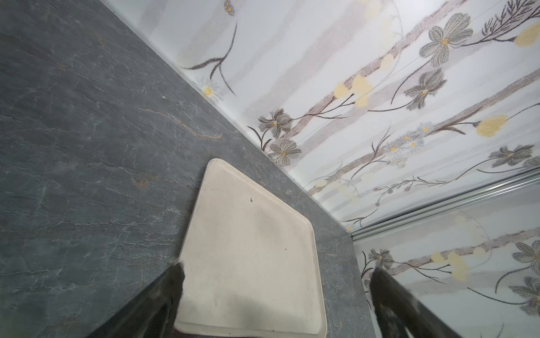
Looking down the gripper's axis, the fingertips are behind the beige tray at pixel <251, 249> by 195 millimetres.
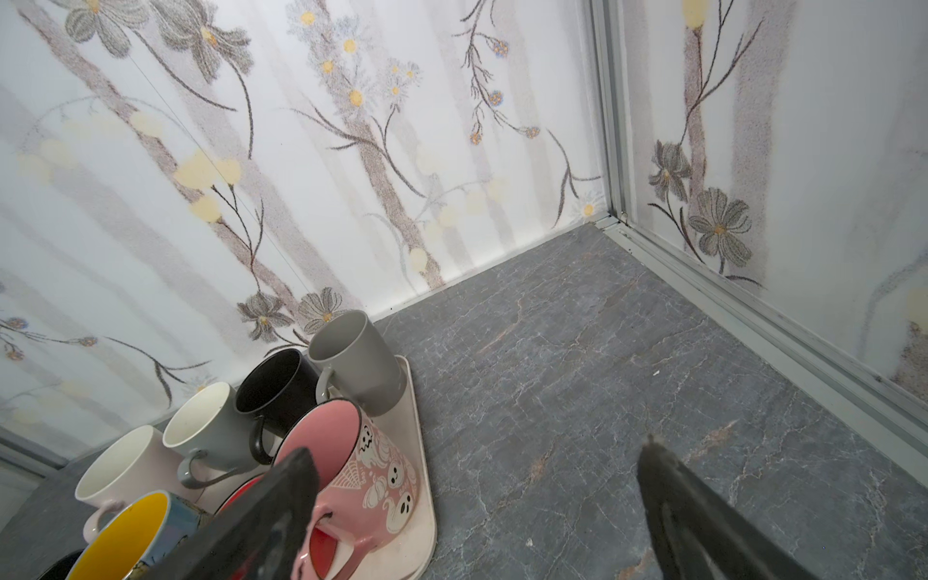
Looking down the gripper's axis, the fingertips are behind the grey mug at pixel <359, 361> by 247 millimetres.
